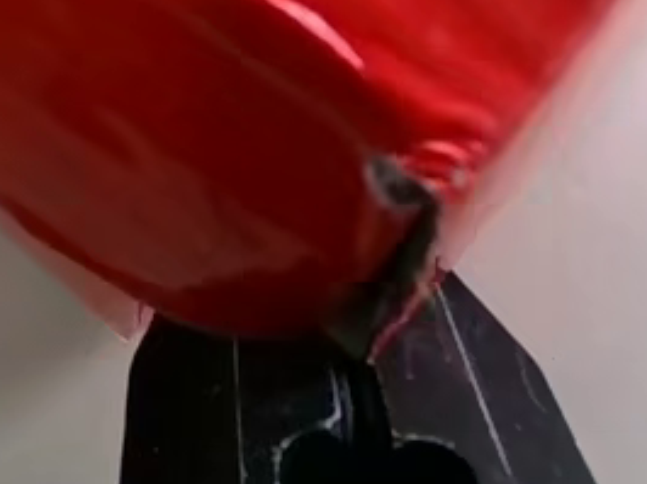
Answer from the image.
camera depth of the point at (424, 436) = 0.064 metres
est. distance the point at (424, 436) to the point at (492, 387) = 0.008 metres
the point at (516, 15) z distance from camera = 0.061 metres
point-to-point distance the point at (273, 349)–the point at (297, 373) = 0.003 metres
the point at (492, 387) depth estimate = 0.069 metres
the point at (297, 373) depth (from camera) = 0.068 metres
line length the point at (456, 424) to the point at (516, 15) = 0.027 metres
